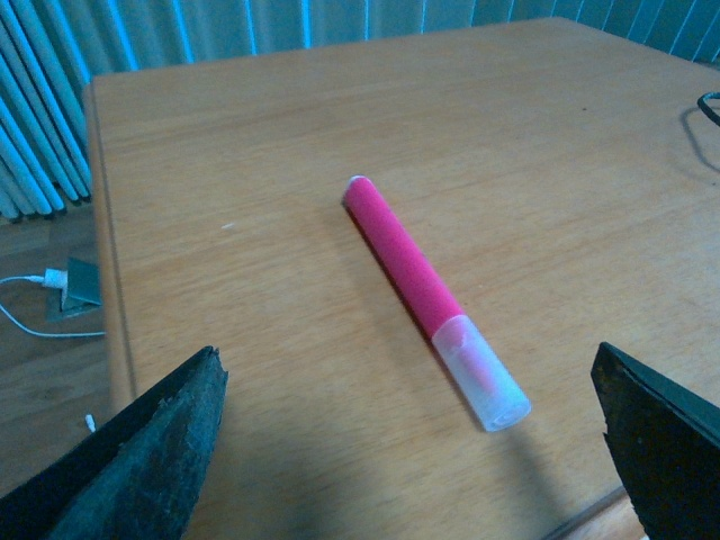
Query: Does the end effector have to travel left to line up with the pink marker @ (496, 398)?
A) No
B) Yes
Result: A
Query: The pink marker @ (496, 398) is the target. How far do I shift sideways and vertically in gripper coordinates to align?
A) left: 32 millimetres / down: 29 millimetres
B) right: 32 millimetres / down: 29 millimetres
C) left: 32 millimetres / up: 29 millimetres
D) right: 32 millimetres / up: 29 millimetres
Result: B
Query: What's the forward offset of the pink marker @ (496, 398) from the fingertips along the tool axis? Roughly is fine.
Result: 20 millimetres.
